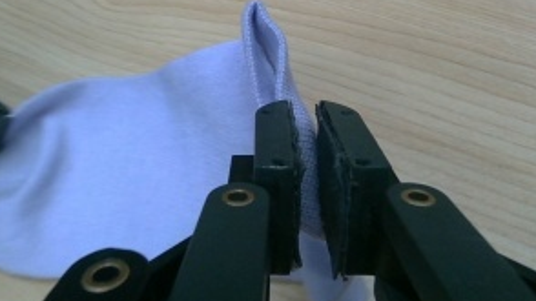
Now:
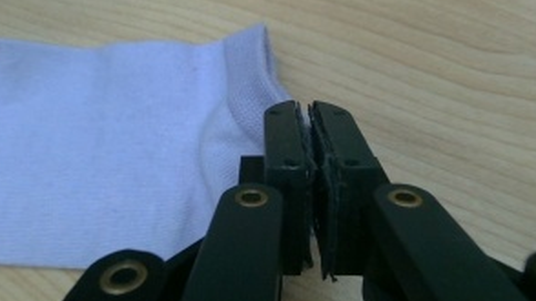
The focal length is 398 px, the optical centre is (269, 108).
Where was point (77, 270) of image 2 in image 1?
hidden
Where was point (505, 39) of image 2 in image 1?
out of view
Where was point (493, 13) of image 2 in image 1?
out of view
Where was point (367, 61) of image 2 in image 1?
[450, 90]
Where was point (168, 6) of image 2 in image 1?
hidden
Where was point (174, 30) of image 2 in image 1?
hidden
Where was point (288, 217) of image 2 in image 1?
on the gripper
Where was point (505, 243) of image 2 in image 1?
out of view
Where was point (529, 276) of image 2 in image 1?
on the gripper
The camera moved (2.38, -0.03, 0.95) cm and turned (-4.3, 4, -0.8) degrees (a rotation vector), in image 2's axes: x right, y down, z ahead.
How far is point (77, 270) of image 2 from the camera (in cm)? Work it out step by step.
In image 1: hidden, so can't triangulate
Estimated depth: about 10.8 cm
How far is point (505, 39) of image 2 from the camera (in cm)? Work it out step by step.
In image 1: out of view, so can't triangulate
Estimated depth: about 15.1 cm
